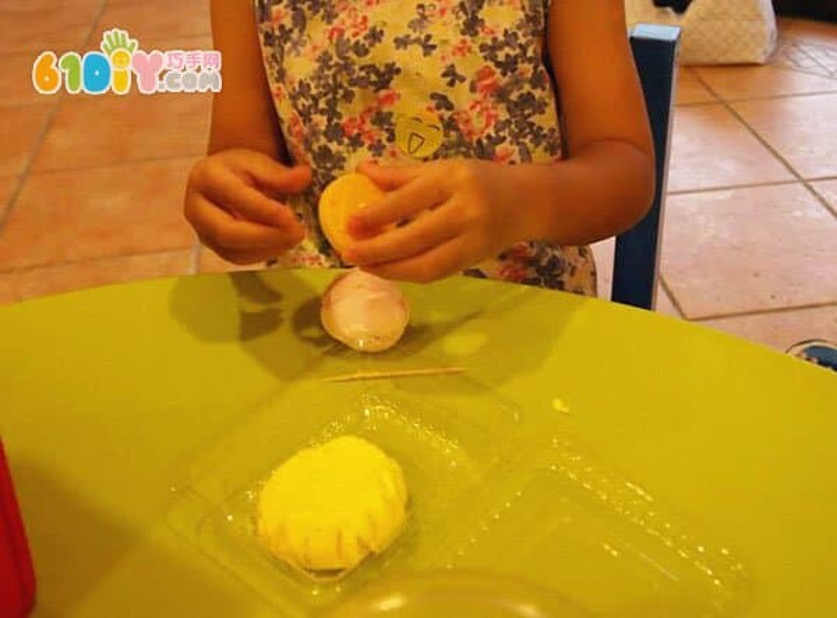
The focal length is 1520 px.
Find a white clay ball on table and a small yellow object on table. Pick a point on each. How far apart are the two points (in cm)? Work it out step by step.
White clay ball on table: at (364, 311), depth ≈ 69.4 cm
Small yellow object on table: at (332, 507), depth ≈ 61.6 cm
Offset in the image plane ≈ 8.0 cm
Depth offset = 69.4 - 61.6 = 7.8 cm
Total distance = √(offset in the image plane² + depth offset²) = √(8.0² + 7.8²) = 11.2 cm
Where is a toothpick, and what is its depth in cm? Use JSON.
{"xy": [395, 374], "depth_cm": 69.1}
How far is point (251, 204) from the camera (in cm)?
70.4
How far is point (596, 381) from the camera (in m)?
0.672
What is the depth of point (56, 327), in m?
0.730
